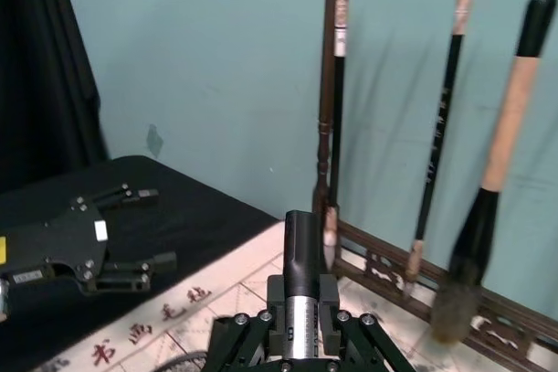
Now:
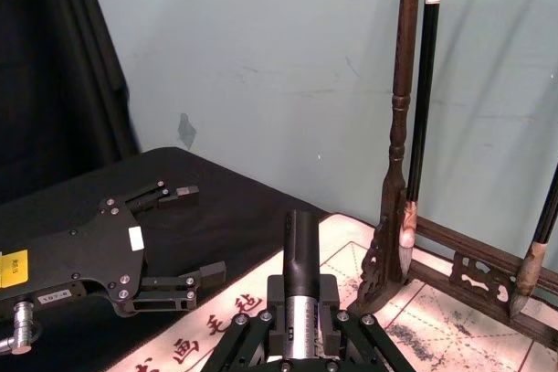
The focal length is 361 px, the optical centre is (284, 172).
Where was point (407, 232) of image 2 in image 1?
[329, 233]
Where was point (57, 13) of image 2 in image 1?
[33, 22]
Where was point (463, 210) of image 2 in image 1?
[386, 218]
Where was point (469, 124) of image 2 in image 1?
[389, 147]
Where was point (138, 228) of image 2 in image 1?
[103, 222]
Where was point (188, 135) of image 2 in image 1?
[156, 145]
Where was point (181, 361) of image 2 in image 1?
[135, 342]
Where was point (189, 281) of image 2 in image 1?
[144, 267]
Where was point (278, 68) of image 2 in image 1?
[237, 89]
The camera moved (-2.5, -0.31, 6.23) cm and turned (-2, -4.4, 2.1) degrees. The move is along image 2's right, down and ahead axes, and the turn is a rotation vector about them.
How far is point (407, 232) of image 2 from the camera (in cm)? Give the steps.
In image 1: (329, 233)
Lens distortion: small
Without the rotation = (329, 233) rotated by (2, 4.4, -2.1) degrees = (359, 219)
Parallax in x = 359 - 407 = -48 px
Pixels from centre = 359 - 284 = 75 px
Depth = (focal length * move right - pixels from centre * move ahead) / parallax = (361 * (-2.5) - 75 * 6.23) / (-48) = (-902.5 - 467.25) / (-48) = -1369.75 / (-48) = 28.5 cm
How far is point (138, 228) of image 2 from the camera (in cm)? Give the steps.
In image 1: (103, 222)
Lens distortion: small
Without the rotation = (103, 222) rotated by (2, 4.4, -2.1) degrees = (139, 214)
Parallax in y = 214 - 228 = -14 px
Pixels from centre = 214 - 172 = 42 px
Depth = (focal length * move down - pixels from centre * move ahead) / parallax = (361 * (-0.31) - 42 * 6.23) / (-14) = (-111.91 - 261.66) / (-14) = -373.57 / (-14) = 26.7 cm
